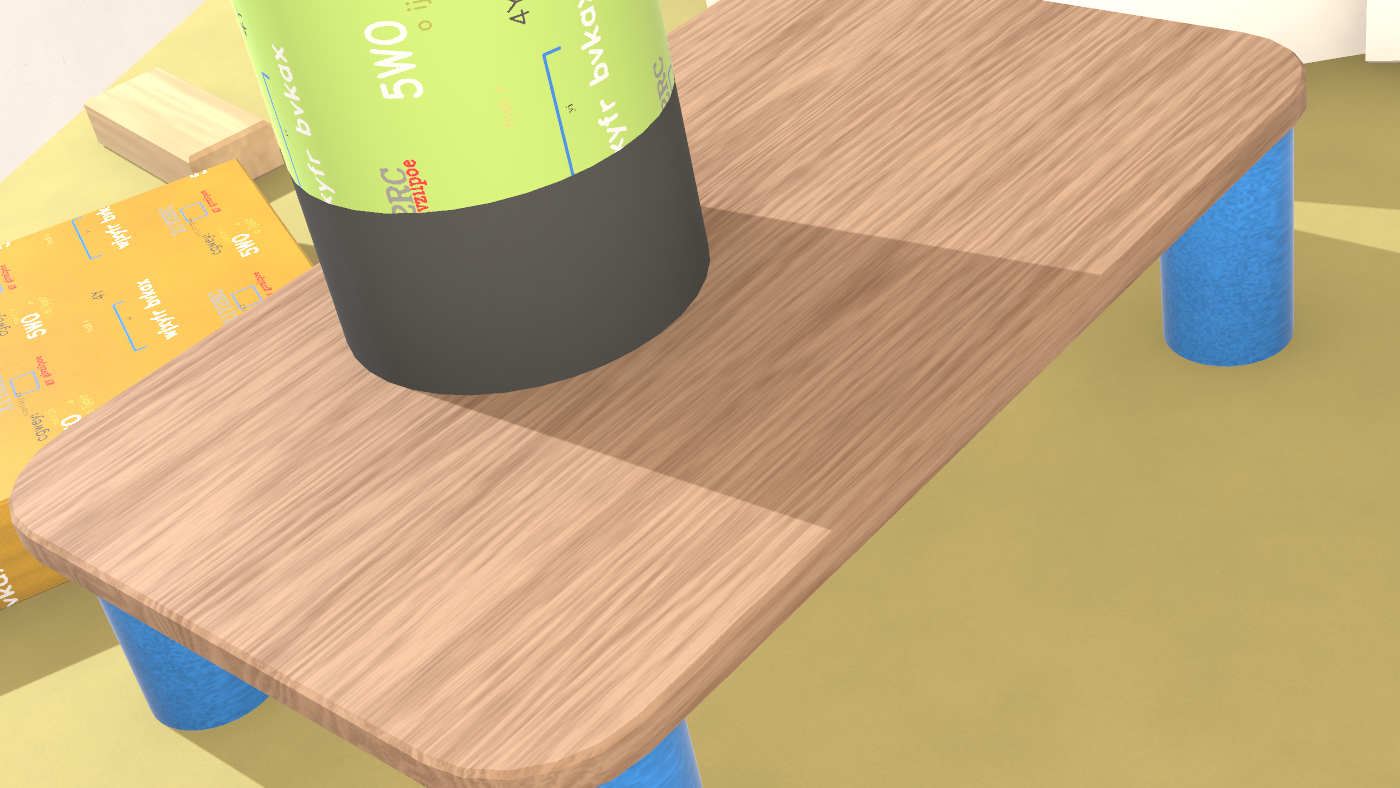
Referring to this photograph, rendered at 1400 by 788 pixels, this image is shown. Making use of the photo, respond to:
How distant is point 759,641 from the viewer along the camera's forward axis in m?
0.30

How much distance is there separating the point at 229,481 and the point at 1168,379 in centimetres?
20.9

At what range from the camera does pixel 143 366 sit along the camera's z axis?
1.520 ft

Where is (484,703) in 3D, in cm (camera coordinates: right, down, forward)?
(-3.3, 4.7, 29.2)

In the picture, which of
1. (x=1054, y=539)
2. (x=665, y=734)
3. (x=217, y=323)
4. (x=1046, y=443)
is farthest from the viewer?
(x=217, y=323)

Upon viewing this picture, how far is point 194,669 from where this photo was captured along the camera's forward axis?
0.38 m

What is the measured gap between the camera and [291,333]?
1.287ft

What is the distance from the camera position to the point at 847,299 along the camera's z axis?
1.200 feet

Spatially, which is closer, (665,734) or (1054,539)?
(665,734)

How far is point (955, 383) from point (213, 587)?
13.3cm

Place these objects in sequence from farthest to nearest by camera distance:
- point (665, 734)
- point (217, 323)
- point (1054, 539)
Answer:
point (217, 323) > point (1054, 539) > point (665, 734)

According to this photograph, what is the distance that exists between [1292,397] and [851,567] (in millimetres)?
106

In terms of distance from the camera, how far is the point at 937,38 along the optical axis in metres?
0.45

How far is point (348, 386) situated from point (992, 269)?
0.13 m

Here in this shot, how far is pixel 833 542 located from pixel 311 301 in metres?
0.14

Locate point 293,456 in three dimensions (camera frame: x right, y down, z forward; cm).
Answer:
(-7.5, 1.2, 35.6)

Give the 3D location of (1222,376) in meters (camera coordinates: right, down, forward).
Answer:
(0.117, -0.004, 0.429)

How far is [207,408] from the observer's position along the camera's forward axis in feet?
1.23

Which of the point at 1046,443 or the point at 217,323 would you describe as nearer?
the point at 1046,443

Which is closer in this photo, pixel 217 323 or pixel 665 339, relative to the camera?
pixel 665 339

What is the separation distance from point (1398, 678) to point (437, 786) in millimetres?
177

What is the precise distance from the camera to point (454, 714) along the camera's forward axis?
291 mm

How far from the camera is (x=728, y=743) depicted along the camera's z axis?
14.31 inches
